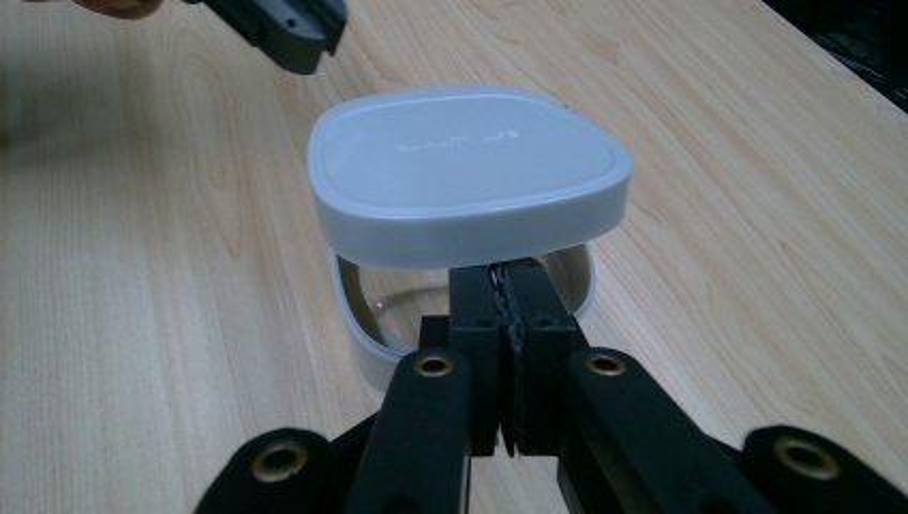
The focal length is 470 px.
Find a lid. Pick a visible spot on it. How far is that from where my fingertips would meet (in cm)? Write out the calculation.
Where the fingertips would meet: at (490, 283), depth: about 11.2 cm
Lid: at (467, 176), depth: about 10.2 cm
Forward = object depth - fingertip depth = 10.2 - 11.2 = -1.0 cm
Right of the fingertips: about -0.6 cm
Down from the fingertips: about -2.4 cm
Total distance = sqrt(forward^2 + right^2 + down^2) = sqrt((-1.0)^2 + (-0.6)^2 + (-2.4)^2) = 2.7 cm
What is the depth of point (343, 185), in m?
0.097
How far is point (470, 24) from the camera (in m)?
0.362
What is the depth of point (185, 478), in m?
0.190
